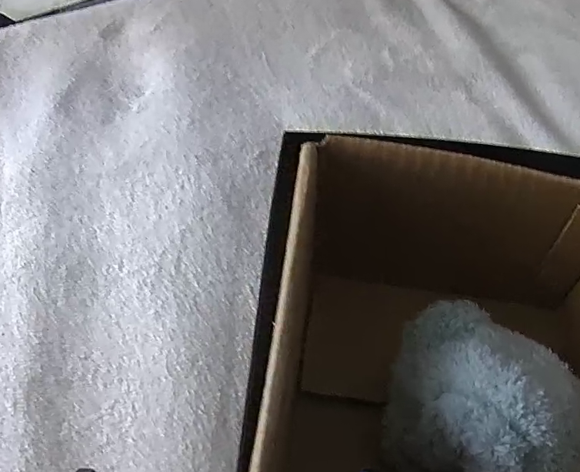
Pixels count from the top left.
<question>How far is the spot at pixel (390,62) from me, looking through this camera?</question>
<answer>I'd estimate 411 mm.</answer>
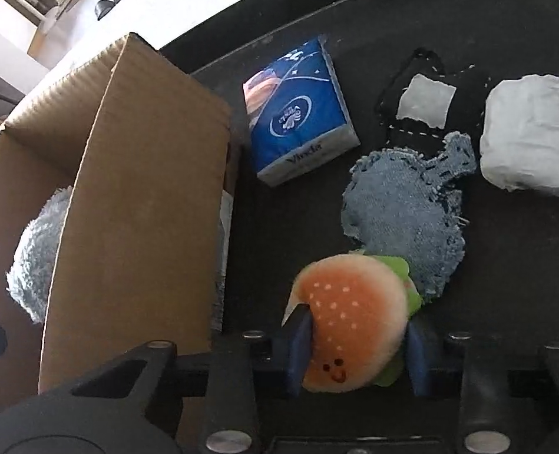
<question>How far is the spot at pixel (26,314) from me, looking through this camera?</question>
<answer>I'd estimate 241 mm.</answer>
